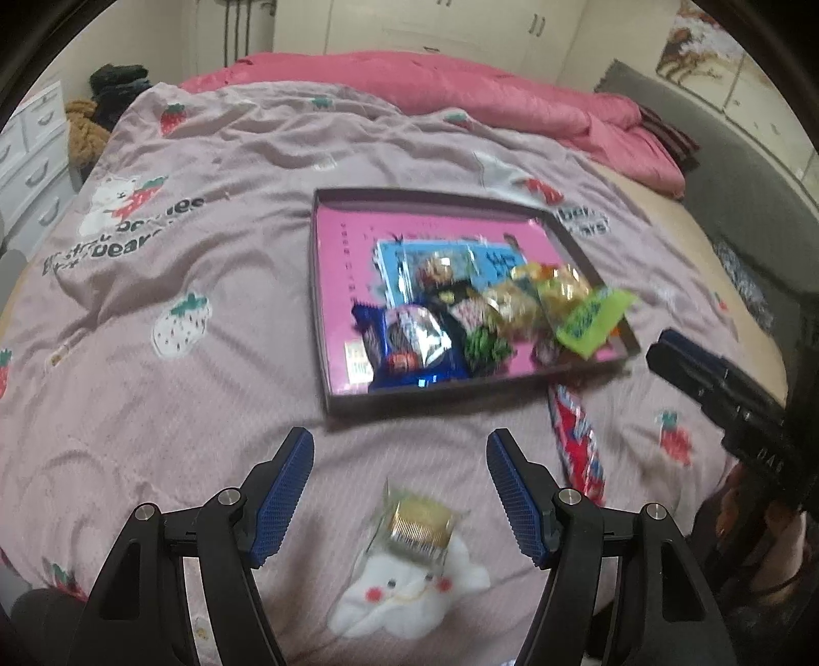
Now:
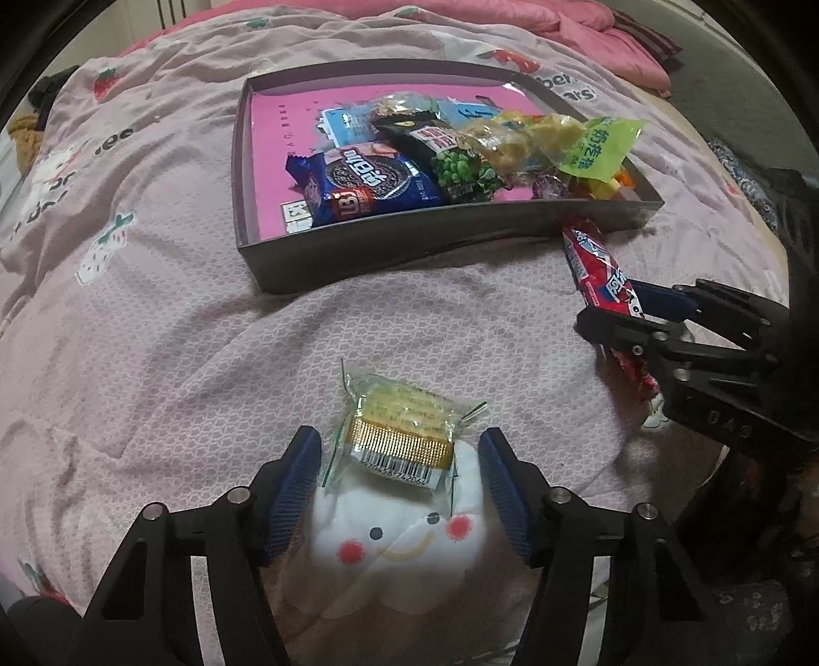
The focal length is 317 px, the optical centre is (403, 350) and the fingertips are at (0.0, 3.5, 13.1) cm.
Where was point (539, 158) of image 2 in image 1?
[543, 320]
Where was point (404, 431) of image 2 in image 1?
[423, 525]
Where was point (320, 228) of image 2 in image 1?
[384, 391]
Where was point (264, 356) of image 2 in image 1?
[331, 464]
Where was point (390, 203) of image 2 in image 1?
[429, 370]
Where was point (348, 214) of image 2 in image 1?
[400, 374]
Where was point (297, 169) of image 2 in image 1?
[361, 317]
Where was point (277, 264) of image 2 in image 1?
[347, 406]
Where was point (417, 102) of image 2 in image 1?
[458, 267]
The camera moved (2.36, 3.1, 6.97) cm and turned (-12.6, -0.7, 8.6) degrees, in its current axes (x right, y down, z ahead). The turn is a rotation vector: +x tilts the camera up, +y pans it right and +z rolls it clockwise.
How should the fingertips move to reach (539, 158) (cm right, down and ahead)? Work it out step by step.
Match in image 1: (543, 320)
Lens distortion: too large to triangulate
Depth ≈ 16.6 cm
Right of the camera ≈ 9.0 cm
Down from the camera ≈ -12.6 cm
From the fingertips = (right, down, depth) - fingertips = (9.0, -12.6, 16.6) - (0.0, 3.5, 13.1) = (9.0, -16.1, 3.5) cm
Between the fingers? no
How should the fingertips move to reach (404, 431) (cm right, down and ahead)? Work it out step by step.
Match in image 1: (423, 525)
Lens distortion: too large to triangulate
Depth ≈ 10.2 cm
Right of the camera = (x - centre x) * depth / focal length = (404 - 403) * 10.2 / 317 = 0.0 cm
Down from the camera = (y - centre y) * depth / focal length = (431 - 350) * 10.2 / 317 = 2.6 cm
From the fingertips = (right, down, depth) - fingertips = (0.0, 2.6, 10.2) - (0.0, 3.5, 13.1) = (0.0, -0.9, -2.9) cm
Between the fingers? maybe
